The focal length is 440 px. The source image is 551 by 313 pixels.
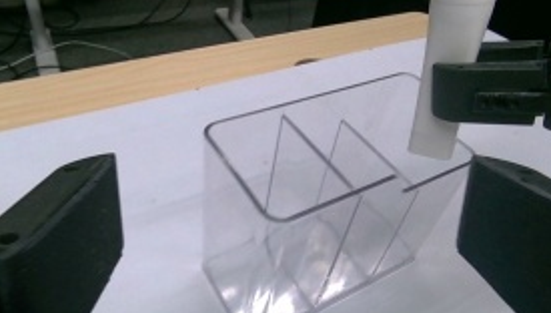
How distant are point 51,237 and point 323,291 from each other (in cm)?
18.0

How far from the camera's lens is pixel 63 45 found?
1.534 metres

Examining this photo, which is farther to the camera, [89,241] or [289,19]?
[289,19]

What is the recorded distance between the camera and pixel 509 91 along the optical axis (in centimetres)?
16.8

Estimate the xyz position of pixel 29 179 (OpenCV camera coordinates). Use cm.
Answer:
(-16.7, 1.6, 28.8)

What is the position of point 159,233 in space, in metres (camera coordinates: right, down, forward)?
(-0.073, 0.048, 0.268)

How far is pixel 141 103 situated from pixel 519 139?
33.4 cm

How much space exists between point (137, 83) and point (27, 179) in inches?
6.31

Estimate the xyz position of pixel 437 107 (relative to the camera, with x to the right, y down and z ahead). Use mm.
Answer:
(67, -20, 183)

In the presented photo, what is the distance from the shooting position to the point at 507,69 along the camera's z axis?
0.166 m

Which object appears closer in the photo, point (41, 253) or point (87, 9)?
point (41, 253)

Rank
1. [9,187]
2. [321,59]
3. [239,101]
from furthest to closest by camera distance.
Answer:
[321,59] > [239,101] > [9,187]

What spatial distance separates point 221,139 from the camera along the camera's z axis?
19.6 centimetres

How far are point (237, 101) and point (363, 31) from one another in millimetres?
258

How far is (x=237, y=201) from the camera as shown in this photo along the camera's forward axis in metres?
0.177

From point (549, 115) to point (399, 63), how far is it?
319 millimetres

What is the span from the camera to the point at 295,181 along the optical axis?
224 mm

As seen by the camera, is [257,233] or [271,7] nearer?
[257,233]

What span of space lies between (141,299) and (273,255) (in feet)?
0.340

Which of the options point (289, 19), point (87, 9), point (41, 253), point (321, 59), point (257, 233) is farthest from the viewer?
point (289, 19)

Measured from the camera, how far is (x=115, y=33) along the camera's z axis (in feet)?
5.498

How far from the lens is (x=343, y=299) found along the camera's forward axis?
25.1cm

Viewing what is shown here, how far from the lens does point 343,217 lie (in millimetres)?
181
